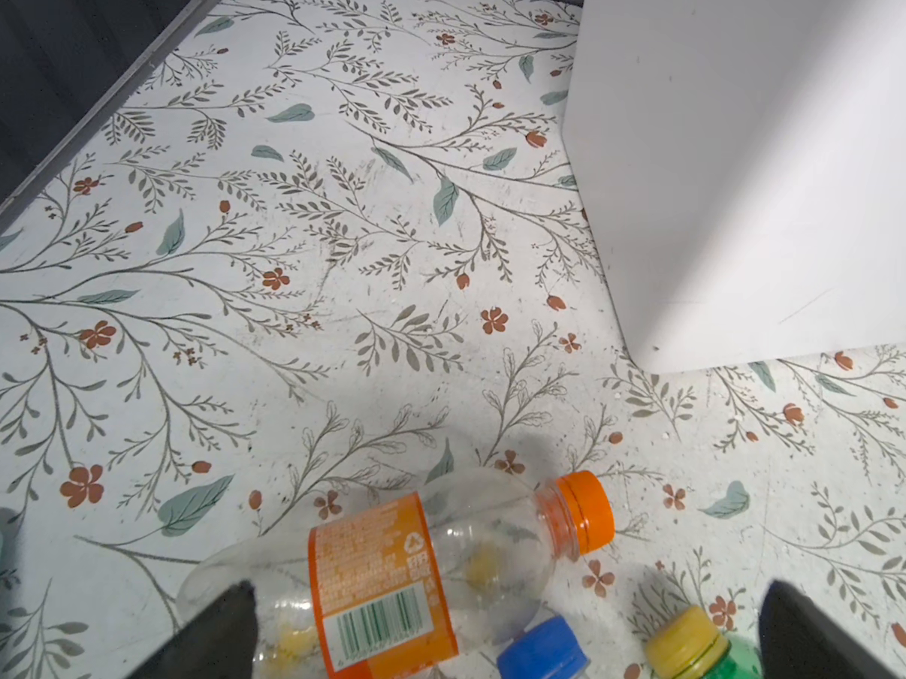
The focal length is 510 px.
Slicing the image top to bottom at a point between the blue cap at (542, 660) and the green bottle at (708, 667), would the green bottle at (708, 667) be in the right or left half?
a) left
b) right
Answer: b)
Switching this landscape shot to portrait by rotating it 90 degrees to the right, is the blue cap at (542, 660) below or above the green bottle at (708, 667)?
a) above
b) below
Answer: a)
